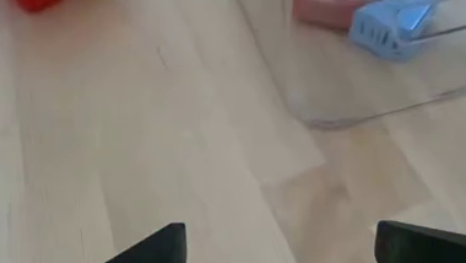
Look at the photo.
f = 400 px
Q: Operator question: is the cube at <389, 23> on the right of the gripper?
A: Yes
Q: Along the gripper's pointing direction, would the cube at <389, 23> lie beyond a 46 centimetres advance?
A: No
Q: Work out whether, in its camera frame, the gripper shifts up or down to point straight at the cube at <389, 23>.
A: up
